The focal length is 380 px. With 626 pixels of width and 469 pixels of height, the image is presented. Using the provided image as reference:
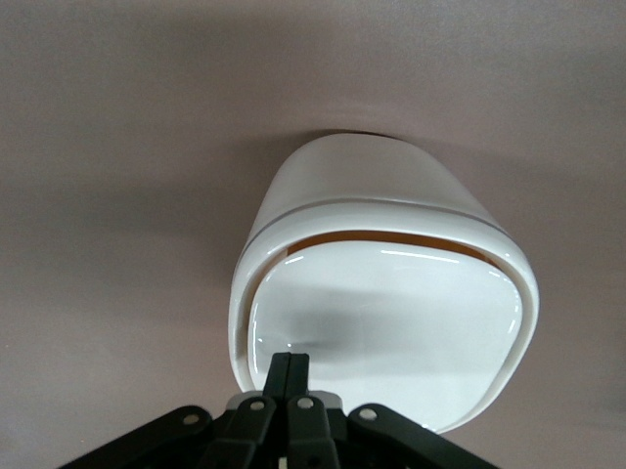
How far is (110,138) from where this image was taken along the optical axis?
26.0 cm

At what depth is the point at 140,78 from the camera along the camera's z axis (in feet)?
0.784

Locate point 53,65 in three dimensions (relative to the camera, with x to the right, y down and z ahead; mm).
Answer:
(-168, -108, 237)

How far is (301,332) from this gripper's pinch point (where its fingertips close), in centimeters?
1.4

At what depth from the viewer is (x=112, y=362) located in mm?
377

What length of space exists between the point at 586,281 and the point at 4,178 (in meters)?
0.462

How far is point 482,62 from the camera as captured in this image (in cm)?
22.7

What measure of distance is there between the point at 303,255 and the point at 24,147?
0.250 metres

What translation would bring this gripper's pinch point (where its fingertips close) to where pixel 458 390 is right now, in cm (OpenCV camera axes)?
(7.4, 1.7, 1.5)

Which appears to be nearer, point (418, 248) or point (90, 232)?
point (418, 248)

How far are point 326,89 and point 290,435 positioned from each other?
20.4 centimetres

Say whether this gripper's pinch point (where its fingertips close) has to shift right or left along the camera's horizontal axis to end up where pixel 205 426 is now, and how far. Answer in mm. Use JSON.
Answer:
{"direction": "left", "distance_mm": 21}

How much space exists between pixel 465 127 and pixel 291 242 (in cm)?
17.0

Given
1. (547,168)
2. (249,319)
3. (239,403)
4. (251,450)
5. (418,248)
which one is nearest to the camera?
(251,450)

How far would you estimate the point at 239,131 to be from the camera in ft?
0.833

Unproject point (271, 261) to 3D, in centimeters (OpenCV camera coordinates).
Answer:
(-1.7, 1.0, 14.2)

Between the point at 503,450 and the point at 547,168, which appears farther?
the point at 503,450

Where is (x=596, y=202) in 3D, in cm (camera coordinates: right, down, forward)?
(20.2, -2.4, 27.1)

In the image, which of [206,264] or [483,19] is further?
[206,264]

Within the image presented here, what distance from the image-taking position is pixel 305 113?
0.809 ft

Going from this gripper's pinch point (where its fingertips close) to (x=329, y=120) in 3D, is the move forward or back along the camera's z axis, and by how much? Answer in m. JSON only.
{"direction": "forward", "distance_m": 0.093}

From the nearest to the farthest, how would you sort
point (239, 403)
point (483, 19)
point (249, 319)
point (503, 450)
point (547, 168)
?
point (239, 403) < point (249, 319) < point (483, 19) < point (547, 168) < point (503, 450)

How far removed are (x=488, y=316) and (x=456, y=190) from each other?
0.244ft

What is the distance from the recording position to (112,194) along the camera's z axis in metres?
0.282

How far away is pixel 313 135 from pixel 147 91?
4.39 inches

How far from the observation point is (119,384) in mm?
394

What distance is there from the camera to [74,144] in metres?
0.263
